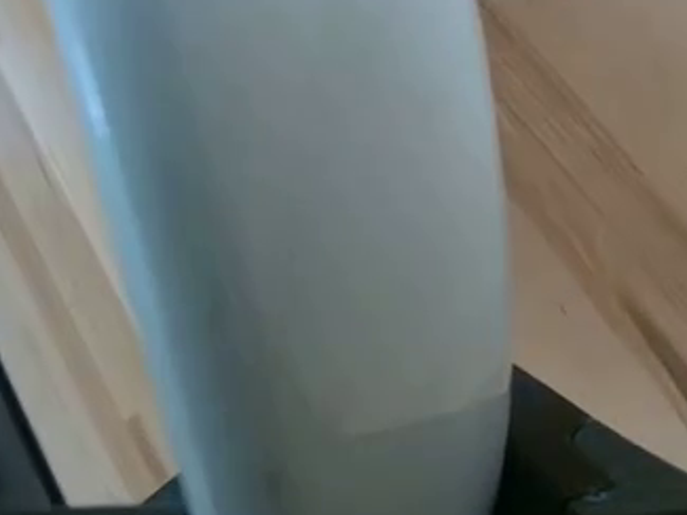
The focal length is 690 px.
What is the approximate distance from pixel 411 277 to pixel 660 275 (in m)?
0.091

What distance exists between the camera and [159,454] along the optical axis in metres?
0.280

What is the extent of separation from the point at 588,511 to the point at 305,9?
4.8 centimetres

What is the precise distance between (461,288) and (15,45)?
291mm

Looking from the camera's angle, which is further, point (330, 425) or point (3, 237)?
point (3, 237)

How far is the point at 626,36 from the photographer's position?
0.420 ft

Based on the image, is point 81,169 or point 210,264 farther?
point 81,169

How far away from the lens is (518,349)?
15.7 cm

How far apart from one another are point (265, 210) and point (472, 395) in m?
0.027

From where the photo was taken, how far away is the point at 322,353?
0.057 meters

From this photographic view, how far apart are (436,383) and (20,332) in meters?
0.339

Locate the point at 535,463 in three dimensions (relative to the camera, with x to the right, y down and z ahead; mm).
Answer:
(19, 20, 67)

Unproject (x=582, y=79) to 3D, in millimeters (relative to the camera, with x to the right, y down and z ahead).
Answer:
(47, -35, 135)

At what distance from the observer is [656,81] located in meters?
0.126

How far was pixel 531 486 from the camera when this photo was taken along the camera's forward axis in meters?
0.066

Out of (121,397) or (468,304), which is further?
(121,397)

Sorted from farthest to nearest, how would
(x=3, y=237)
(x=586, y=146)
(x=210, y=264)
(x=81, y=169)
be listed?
(x=3, y=237) → (x=81, y=169) → (x=586, y=146) → (x=210, y=264)

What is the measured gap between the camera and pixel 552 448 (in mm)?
69

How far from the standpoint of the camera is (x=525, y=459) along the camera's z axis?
6.8 centimetres

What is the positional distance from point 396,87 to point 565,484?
39mm

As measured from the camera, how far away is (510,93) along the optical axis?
146mm

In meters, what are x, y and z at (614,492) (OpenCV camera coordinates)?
(0.024, 0.021, 0.060)

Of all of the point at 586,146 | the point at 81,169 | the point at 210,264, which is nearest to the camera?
the point at 210,264
